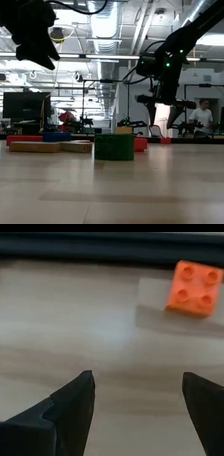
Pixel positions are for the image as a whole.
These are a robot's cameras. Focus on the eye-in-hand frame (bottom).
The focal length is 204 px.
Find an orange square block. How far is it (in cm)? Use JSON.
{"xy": [194, 289], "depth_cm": 14.2}
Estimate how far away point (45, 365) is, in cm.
17.4
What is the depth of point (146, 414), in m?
0.166
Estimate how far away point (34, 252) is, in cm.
16.0
